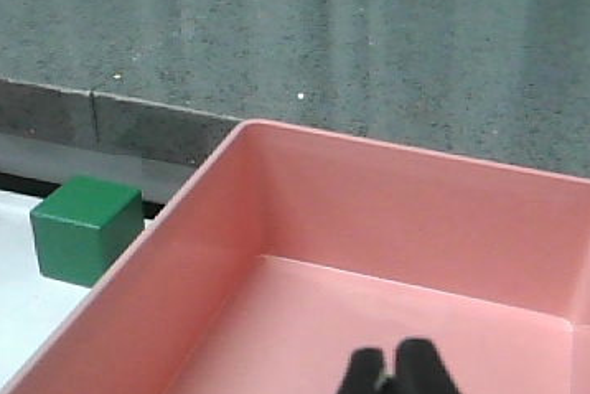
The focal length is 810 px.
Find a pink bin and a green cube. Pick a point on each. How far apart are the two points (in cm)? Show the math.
Pink bin: pixel (310, 244), depth: about 54.3 cm
Green cube: pixel (86, 223), depth: about 49.6 cm
Gap in the image plane: about 13.3 cm
Depth gap = 54.3 - 49.6 = 4.7 cm
Distance = sqrt(gap in the image plane^2 + depth gap^2) = sqrt(13.3^2 + 4.7^2) = 14.1 cm
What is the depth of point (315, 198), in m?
0.523
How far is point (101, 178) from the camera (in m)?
0.578
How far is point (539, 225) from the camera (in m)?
0.497
